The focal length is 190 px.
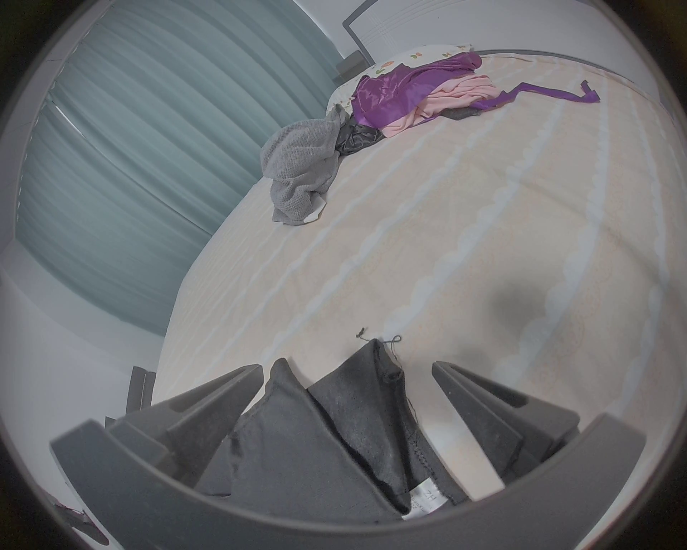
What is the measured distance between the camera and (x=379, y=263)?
0.168m

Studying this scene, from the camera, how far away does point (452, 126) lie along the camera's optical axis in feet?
0.679

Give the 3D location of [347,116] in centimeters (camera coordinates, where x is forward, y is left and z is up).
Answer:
(33.5, -1.1, 35.3)

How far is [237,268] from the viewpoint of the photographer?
1.269ft

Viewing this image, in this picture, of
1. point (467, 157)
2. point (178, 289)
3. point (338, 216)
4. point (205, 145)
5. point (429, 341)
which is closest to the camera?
point (429, 341)

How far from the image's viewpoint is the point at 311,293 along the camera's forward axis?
0.662ft

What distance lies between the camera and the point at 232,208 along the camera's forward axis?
1.303m

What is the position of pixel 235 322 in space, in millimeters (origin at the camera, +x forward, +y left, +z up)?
(278, 180, -79)

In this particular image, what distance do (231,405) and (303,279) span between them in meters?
0.170

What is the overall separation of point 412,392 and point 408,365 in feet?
0.059

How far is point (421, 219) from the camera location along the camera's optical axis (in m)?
0.164

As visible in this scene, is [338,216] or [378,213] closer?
[378,213]

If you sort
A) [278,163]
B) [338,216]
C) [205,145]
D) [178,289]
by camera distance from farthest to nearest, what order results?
[178,289] → [205,145] → [278,163] → [338,216]

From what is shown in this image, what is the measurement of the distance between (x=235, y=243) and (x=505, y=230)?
605 millimetres

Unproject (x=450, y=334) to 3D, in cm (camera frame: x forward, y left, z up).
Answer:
(10.7, -7.0, -3.9)

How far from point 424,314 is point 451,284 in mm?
30

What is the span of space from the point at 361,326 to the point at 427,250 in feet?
0.273

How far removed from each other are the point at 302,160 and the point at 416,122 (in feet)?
0.721

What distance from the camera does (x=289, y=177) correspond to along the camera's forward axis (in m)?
0.269

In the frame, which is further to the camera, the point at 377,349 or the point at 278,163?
the point at 278,163

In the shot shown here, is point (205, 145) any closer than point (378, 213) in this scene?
No

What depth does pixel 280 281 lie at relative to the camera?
25.2cm

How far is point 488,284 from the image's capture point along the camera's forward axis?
0.347 ft
